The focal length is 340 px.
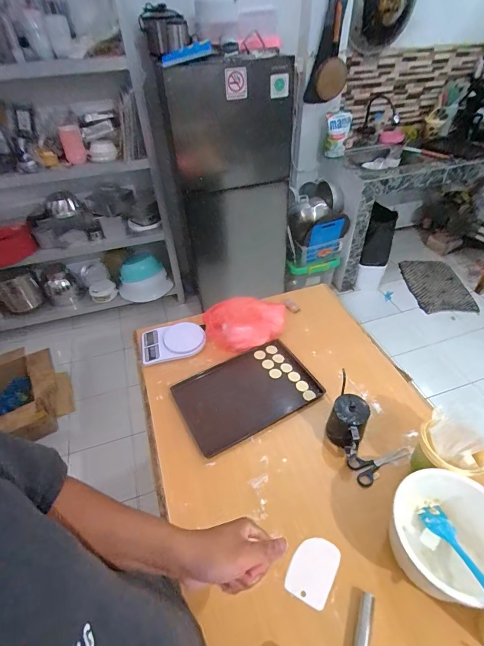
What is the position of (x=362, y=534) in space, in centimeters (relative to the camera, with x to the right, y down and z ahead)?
(24.9, 43.6, 69.9)

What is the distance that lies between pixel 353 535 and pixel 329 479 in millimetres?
118

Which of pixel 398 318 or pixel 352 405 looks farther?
pixel 398 318

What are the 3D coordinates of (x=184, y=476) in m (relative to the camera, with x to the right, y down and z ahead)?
(-0.135, 0.359, 0.793)

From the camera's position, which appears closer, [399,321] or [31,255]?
[31,255]

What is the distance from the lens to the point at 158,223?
2.163 metres

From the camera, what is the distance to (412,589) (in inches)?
24.87

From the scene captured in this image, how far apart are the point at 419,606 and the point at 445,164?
2624 millimetres

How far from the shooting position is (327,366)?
101.8 centimetres

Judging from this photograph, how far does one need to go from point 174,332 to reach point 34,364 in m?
1.074

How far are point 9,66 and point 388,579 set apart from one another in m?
2.472

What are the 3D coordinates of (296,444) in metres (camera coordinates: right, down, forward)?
(0.137, 0.302, 0.845)

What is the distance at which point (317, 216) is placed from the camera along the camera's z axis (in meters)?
2.120

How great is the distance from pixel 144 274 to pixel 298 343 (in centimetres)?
150.8

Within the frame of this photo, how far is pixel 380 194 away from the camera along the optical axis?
6.915 feet

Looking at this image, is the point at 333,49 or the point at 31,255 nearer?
the point at 31,255

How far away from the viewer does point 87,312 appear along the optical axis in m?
2.289

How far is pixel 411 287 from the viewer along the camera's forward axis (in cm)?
254.2

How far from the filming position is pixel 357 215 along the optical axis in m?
2.189

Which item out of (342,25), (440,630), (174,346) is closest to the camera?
(440,630)

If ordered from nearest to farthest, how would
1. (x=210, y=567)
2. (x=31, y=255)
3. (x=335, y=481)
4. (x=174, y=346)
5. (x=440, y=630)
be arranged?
(x=210, y=567) < (x=440, y=630) < (x=335, y=481) < (x=174, y=346) < (x=31, y=255)

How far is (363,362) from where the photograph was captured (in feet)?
3.368

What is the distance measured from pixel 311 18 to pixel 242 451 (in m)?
2.635
